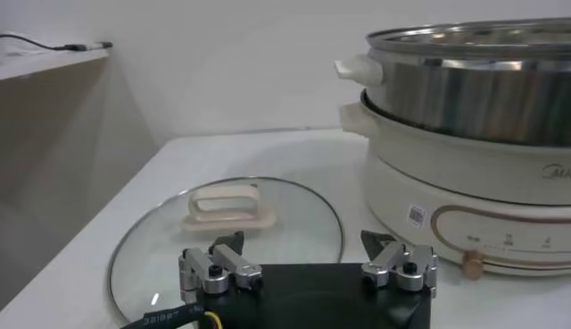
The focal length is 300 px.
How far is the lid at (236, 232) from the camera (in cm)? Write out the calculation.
True size: about 29.6 cm
Edges: (108, 270), (330, 206)
Apparent size = sqrt((330 - 108)^2 + (270 - 206)^2) = 231 px
Distance = focal length * true size / apparent size = 300 * 29.6 / 231 = 38.4 cm
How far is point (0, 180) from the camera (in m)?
0.792
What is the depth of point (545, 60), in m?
0.202
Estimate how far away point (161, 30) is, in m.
0.614
